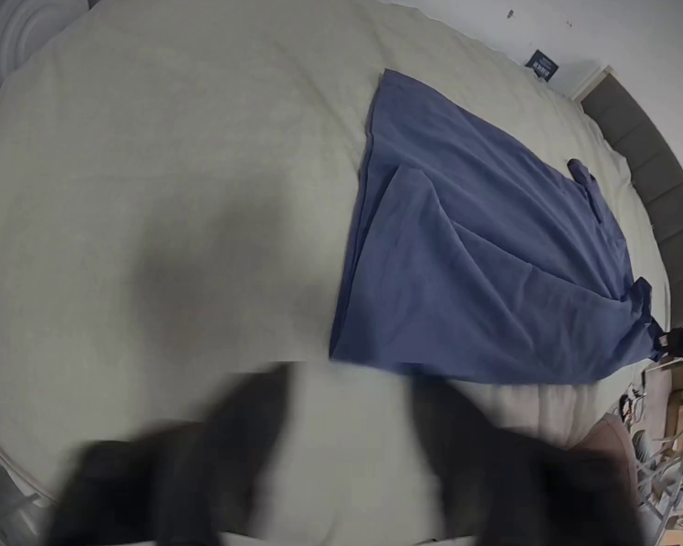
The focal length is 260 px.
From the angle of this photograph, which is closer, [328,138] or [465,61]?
[328,138]

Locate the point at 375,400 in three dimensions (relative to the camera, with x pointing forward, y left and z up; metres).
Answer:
(0.161, -0.022, -0.085)

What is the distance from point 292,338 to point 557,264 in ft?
0.985

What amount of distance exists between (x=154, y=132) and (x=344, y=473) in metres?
0.310

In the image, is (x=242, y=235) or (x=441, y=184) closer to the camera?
(x=242, y=235)

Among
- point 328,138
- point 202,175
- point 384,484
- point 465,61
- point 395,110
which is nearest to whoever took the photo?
point 384,484

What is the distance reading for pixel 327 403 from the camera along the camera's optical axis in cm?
15.4

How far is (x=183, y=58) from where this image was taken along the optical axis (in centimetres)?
20.7

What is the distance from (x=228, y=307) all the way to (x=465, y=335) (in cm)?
17.3

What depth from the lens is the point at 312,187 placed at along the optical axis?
197mm

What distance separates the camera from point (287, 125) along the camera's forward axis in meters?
0.210

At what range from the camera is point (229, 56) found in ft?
0.735

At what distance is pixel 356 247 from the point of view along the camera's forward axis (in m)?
0.189

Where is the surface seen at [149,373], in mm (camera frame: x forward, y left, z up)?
(130, 121, -65)

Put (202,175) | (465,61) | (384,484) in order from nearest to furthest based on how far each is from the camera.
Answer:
(384,484), (202,175), (465,61)

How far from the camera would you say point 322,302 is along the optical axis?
17.2 cm

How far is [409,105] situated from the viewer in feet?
0.853

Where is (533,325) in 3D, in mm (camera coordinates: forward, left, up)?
(209, -186, -55)

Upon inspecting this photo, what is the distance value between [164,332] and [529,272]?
1.042 feet

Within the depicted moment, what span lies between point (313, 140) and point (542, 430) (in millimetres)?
363

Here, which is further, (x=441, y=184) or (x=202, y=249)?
(x=441, y=184)

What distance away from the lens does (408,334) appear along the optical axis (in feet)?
0.579

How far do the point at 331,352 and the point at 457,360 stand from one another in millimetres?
97
